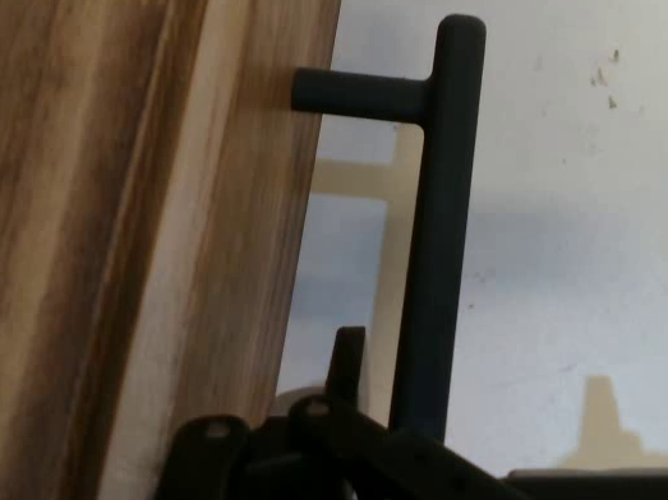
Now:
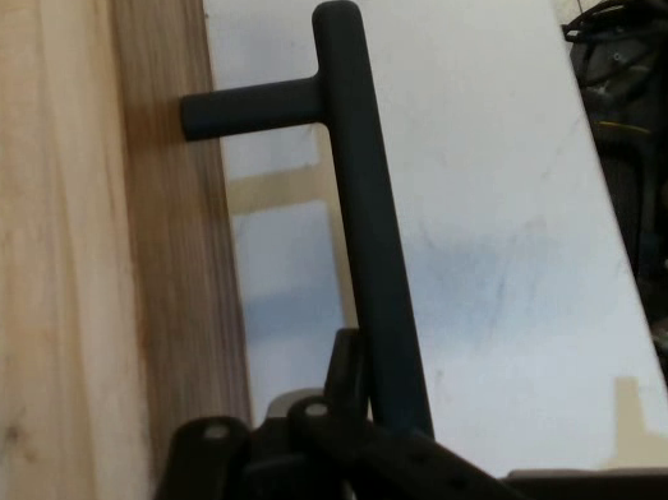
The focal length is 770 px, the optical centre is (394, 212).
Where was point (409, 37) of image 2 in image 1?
out of view
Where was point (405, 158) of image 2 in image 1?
out of view
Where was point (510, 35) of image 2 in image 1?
out of view
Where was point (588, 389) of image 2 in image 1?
out of view
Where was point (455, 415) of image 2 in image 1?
out of view
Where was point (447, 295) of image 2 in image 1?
out of view
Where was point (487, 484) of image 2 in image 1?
on the gripper
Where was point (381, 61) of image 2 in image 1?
out of view
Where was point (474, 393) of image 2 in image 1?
out of view
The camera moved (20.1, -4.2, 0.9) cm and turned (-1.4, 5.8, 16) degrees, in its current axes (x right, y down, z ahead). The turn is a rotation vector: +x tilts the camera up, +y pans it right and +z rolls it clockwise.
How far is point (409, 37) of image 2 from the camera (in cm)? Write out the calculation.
In image 1: out of view, so can't triangulate
Depth: about 29.5 cm
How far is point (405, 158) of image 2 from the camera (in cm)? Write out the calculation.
In image 1: out of view, so can't triangulate
Depth: about 28.3 cm
